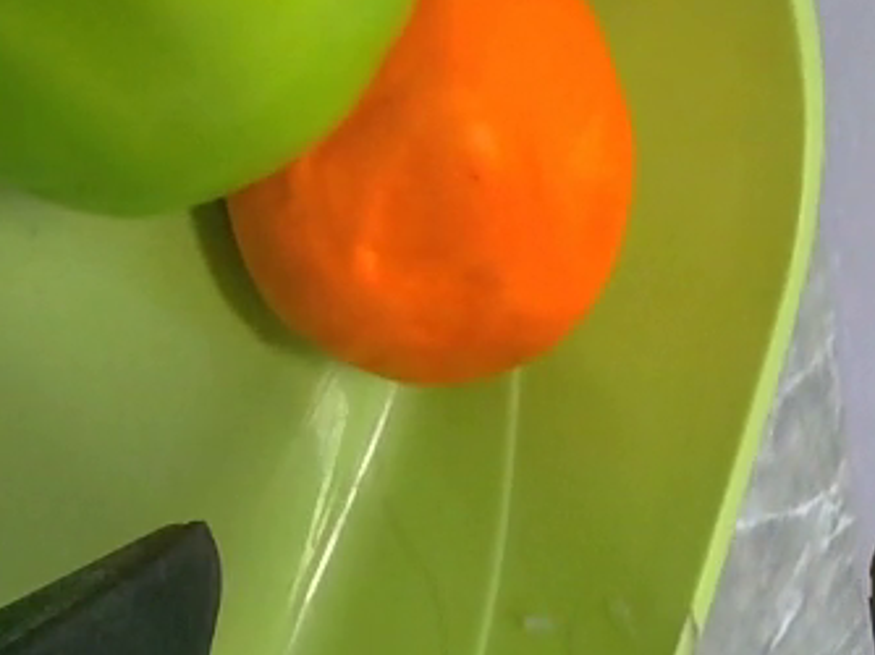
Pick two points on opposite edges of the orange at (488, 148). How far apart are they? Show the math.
Actual size ≈ 7.6 cm
Edge pixels: (334, 354), (591, 13)
Apparent size = √((591 − 334)² + (354 − 13)²) = 427 px
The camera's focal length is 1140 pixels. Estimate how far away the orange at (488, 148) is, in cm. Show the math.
Depth = focal length × actual size ÷ apparent size = 1140 × 7.6 ÷ 427 = 20.3 cm
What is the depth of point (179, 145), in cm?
13.5
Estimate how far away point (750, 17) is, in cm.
21.6
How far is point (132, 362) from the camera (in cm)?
19.7
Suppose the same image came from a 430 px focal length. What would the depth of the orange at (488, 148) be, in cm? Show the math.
Depth = focal length × actual size ÷ apparent size = 430 × 7.6 ÷ 427 = 7.7 cm
